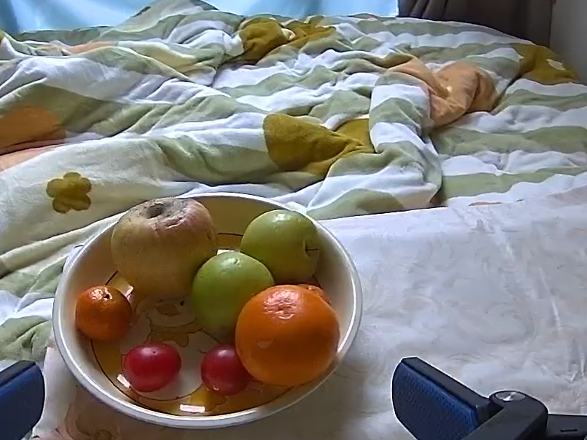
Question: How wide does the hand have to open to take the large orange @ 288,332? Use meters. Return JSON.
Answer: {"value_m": 0.055}

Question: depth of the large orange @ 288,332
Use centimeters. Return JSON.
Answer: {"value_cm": 27.4}

